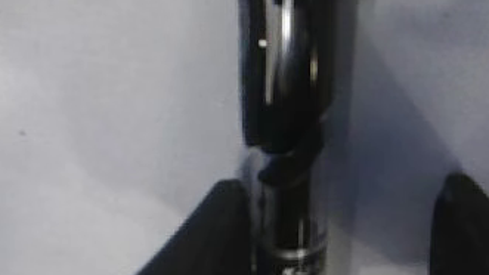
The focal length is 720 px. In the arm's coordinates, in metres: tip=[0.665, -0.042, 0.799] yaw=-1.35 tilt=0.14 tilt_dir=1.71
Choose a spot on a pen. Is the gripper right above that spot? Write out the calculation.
Pen: pixel (290, 92)
Where the gripper would land: (338, 199)
Offset right in the picture ≈ -0.007 m
Offset up in the picture ≈ 0.025 m
Picture right, in the arm's axes = (cos(yaw), sin(yaw)) = (cos(-1.35), sin(-1.35)) = (0.219, -0.976)
Picture up, in the arm's axes = (-sin(yaw), cos(yaw)) = (0.976, 0.219)
Move = offset right × picture right + offset up × picture up = -0.007 × (0.219, -0.976) + 0.025 × (0.976, 0.219) = (0.023, 0.012) m
Target = tip + move = (0.665, -0.042) + (0.023, 0.012) = (0.688, -0.030) m
Length of the move = √(0.023² + 0.012²) = 0.026 m
Lined up (within 0.02 m)? 0.026 ≥ 0.02, so no
